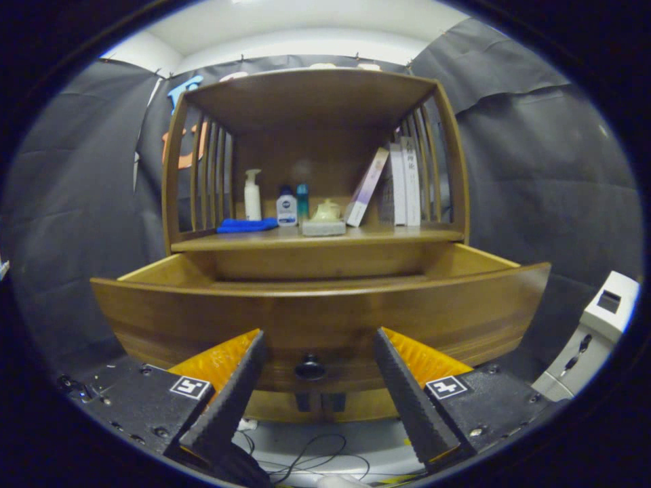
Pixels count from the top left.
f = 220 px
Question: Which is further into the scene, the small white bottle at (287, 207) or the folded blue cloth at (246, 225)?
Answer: The small white bottle.

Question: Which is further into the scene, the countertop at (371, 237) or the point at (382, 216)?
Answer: The point at (382, 216).

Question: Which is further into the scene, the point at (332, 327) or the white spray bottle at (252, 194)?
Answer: The white spray bottle at (252, 194).

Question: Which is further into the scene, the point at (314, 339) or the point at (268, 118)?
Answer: The point at (268, 118).

